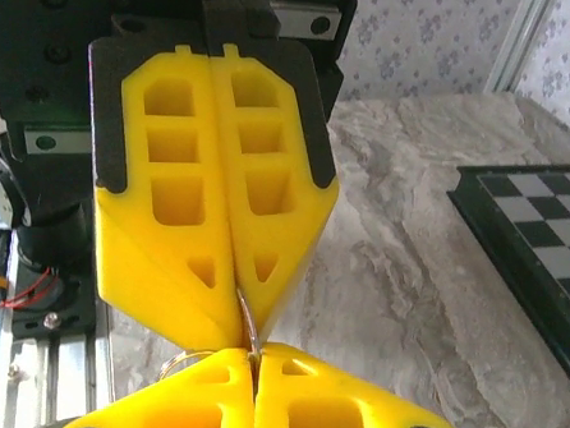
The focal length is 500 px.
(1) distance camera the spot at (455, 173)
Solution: 685 mm
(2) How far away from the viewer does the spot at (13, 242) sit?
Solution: 498 mm
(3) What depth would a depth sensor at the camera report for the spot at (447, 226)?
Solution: 601 mm
